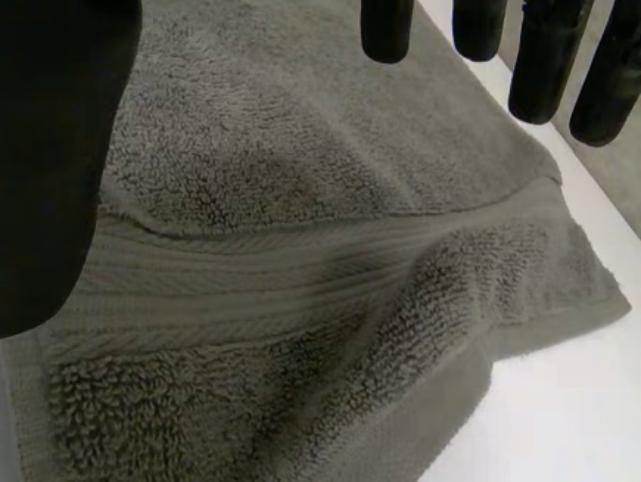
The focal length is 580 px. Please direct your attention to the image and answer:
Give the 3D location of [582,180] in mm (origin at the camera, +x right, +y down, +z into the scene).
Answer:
(269, -62, 579)

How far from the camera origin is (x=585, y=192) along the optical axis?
1.826 feet

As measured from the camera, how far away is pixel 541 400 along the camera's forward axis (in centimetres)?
24.9

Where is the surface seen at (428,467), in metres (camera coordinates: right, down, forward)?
(0.035, 0.073, 0.182)

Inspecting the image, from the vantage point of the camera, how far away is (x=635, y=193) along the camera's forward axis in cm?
58.5

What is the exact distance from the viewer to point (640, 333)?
393 millimetres

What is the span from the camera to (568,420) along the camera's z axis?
0.830 ft

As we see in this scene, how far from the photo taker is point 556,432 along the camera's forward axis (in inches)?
9.51

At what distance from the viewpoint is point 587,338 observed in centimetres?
32.4

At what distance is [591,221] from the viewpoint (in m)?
0.51

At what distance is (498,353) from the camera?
9.68 inches

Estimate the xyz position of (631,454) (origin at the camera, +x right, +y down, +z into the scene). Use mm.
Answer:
(155, 107, 274)
